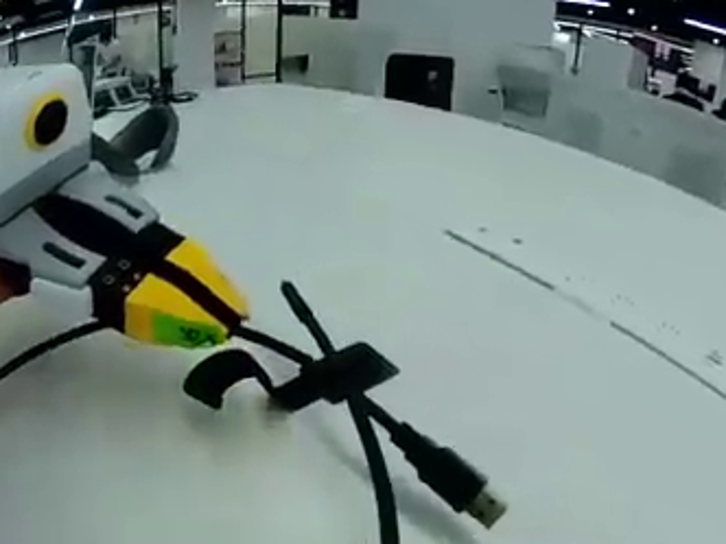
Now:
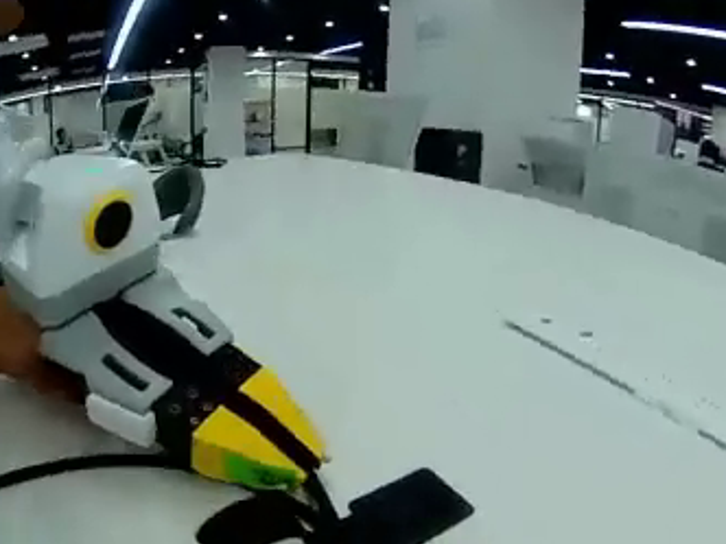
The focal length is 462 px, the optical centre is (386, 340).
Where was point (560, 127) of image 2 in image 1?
[533, 54]
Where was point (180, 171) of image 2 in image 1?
[155, 110]
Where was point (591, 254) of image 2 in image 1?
[543, 174]
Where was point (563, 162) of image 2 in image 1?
[534, 88]
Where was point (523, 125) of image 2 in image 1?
[496, 52]
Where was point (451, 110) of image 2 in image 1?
[423, 36]
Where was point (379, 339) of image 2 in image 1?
[331, 245]
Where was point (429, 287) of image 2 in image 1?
[381, 201]
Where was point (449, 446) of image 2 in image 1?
[383, 327]
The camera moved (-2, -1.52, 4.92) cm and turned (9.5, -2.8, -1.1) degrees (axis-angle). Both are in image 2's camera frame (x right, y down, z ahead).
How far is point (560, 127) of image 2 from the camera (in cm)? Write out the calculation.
Match in image 1: (533, 54)
Lens distortion: too large to triangulate
Estimated depth ≈ 217.3 cm
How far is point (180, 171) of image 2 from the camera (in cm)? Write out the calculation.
Match in image 1: (155, 110)
Lens distortion: too large to triangulate
Estimated depth ≈ 54.0 cm
